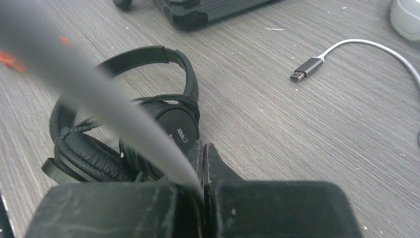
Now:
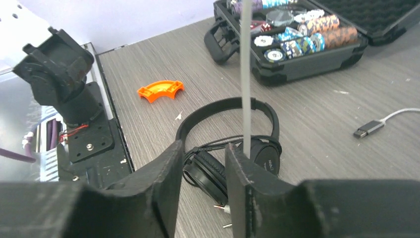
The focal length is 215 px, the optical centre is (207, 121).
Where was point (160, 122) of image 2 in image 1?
[37, 99]
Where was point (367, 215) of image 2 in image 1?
on the gripper
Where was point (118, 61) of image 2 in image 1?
out of view
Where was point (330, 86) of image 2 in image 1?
[262, 23]
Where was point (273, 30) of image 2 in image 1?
out of view
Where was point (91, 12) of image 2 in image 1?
out of view
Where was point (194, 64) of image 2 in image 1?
[90, 13]
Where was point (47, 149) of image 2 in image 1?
out of view
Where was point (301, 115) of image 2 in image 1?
[229, 62]
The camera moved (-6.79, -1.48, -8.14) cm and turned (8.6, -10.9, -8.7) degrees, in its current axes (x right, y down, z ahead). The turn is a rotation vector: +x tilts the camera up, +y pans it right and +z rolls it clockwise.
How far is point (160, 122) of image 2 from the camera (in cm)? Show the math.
In image 1: (37, 99)
Lens distortion: small
Corrected for the turn = (37, 99) rotated by (-8.6, 10.9, 8.7) degrees = (99, 113)
Shift in x = 99 - 160 = -61 px
Pixels from centre = 99 - 207 = -108 px
Depth = (focal length * move right - pixels from centre * move ahead) / shift = (215 * (-6.79) - (-108) * (-8.14)) / (-61) = (-1459.85 - 879.12) / (-61) = -2338.97 / (-61) = 38.3 cm
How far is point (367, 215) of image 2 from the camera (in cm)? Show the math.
In image 1: it moves with the camera, so can't triangulate
Depth ~ 3.1 cm
